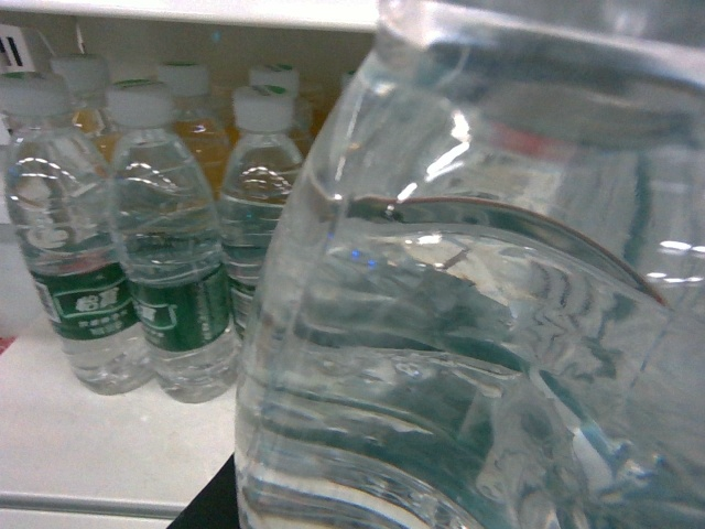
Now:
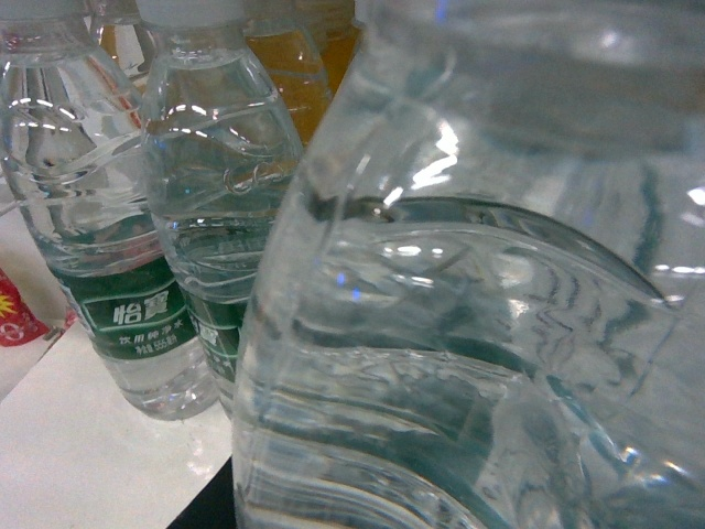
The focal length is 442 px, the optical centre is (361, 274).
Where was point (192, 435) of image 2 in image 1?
[131, 404]
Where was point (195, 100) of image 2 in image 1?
[144, 161]
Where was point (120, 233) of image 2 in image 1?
[87, 245]
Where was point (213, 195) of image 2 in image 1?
[154, 219]
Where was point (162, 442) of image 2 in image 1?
[107, 410]
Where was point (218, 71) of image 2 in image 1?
[158, 147]
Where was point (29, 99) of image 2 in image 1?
[31, 159]
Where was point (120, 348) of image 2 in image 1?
[78, 331]
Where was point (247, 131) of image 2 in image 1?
[175, 180]
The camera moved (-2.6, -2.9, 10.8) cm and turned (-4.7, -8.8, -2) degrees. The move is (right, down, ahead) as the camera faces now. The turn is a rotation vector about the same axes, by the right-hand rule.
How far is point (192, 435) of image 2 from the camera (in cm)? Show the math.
Match in image 1: (131, 404)
Lens distortion: small
Corrected for the turn = (131, 404) rotated by (4.7, 8.8, 2) degrees = (212, 352)
Disparity in y = 352 - 435 = -83 px
Pixels from centre = 352 - 274 = 78 px
Depth = (focal length * move down - pixels from centre * move ahead) / disparity = (442 * (-2.9) - 78 * 10.8) / (-83) = (-1281.8 - 842.4) / (-83) = -2124.2 / (-83) = 25.6 cm
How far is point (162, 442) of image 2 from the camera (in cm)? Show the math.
Match in image 1: (107, 410)
Lens distortion: small
Corrected for the turn = (107, 410) rotated by (4.7, 8.8, 2) degrees = (191, 356)
Disparity in y = 356 - 442 = -86 px
Pixels from centre = 356 - 274 = 82 px
Depth = (focal length * move down - pixels from centre * move ahead) / disparity = (442 * (-2.9) - 82 * 10.8) / (-86) = (-1281.8 - 885.6) / (-86) = -2167.4 / (-86) = 25.2 cm
